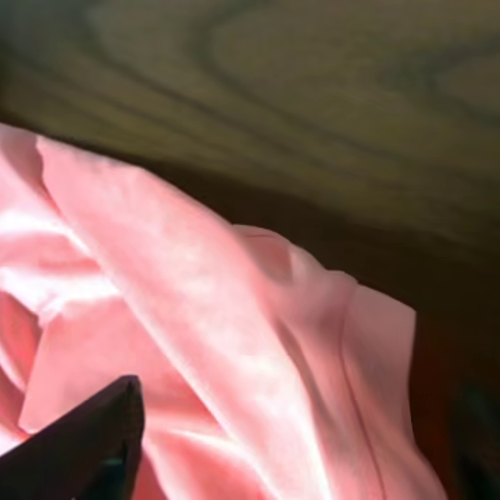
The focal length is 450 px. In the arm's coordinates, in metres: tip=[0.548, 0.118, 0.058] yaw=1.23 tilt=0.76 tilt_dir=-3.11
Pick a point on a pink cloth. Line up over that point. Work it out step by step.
Pink cloth: pixel (54, 278)
Going straight down, the gripper lands at: (344, 400)
Offset right in the picture ~ -0.132 m
Offset up in the picture ~ 0.047 m
Picture right, in the arm's axes = (cos(yaw), sin(yaw)) = (cos(1.23), sin(1.23)) = (0.334, 0.942)
Picture up, in the arm's axes = (-sin(yaw), cos(yaw)) = (-0.942, 0.334)
Move = offset right * picture right + offset up * picture up = -0.132 * (0.334, 0.942) + 0.047 * (-0.942, 0.334) = (-0.088, -0.109) m
New position = tip + move = (0.548, 0.118) + (-0.088, -0.109) = (0.460, 0.009) m
Distance to move = sqrt((-0.088)**2 + (-0.109)**2) = 0.140 m
Lined up before the move (within 0.02 m)? 0.140 >= 0.02, so no
